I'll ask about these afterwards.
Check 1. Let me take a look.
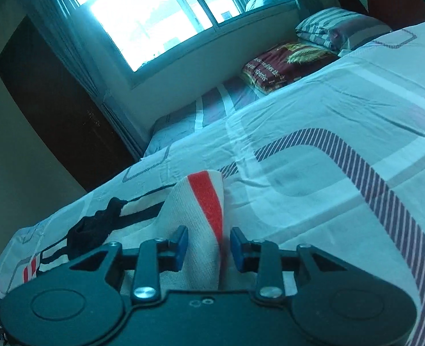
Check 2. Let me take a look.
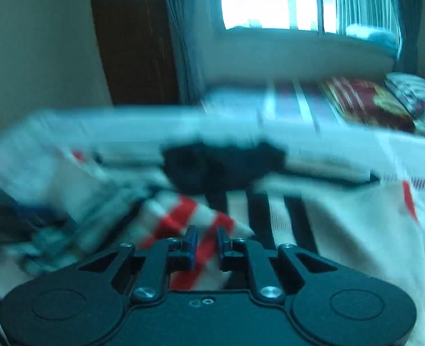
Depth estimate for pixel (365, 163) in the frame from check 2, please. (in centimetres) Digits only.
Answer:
24.2
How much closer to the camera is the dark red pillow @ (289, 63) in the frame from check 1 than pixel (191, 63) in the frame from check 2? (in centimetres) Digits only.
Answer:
52.0
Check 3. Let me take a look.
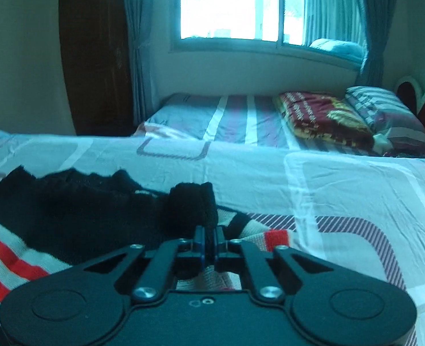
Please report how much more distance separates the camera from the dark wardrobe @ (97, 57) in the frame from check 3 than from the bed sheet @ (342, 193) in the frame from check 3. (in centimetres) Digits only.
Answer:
124.2
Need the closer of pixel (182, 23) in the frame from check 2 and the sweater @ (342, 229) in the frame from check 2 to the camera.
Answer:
sweater @ (342, 229) in the frame from check 2
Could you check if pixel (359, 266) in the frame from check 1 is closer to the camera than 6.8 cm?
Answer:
No
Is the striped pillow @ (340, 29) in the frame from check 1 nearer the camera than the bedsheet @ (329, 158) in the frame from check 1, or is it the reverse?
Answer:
bedsheet
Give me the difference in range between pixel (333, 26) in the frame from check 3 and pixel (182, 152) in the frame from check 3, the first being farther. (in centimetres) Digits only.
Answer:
167.7
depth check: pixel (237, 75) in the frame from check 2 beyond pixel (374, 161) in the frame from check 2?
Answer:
Yes
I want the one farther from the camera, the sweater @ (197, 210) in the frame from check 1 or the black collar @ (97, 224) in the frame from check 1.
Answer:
black collar
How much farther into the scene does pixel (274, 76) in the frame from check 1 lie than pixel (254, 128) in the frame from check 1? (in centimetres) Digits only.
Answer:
68.5
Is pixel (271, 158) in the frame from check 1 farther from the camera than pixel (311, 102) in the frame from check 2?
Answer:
No
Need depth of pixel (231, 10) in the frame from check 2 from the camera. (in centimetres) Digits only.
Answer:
137.7
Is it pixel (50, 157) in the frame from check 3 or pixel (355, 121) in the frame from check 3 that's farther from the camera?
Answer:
pixel (355, 121) in the frame from check 3
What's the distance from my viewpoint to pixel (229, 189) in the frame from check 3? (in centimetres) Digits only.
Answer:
24.1
